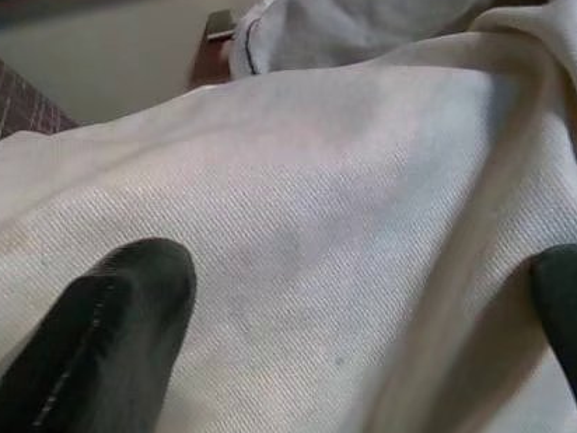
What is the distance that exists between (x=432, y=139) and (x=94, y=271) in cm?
6.8

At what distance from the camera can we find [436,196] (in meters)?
0.114

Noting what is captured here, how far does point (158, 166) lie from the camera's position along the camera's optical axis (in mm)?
115

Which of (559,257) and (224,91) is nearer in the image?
(559,257)

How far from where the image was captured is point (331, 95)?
0.410 feet

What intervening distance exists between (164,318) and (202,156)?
0.036 metres

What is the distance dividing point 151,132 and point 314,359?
62 millimetres

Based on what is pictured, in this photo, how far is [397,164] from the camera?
113 mm

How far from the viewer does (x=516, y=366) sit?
101mm

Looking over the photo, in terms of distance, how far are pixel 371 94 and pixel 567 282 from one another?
0.184 ft

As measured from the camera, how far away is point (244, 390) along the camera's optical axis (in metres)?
0.118

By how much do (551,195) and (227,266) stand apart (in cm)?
6.1

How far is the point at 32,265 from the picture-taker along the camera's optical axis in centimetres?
10.6

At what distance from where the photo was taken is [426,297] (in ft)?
0.373

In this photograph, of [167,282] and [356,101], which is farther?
[356,101]

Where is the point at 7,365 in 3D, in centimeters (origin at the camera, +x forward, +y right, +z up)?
(6.7, -3.2, -1.7)

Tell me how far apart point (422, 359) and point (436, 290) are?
0.014m

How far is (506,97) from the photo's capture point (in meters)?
0.113

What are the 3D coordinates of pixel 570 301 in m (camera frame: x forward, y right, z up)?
(0.086, 0.044, -0.013)

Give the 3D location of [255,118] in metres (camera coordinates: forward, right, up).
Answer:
(0.126, -0.007, 0.022)
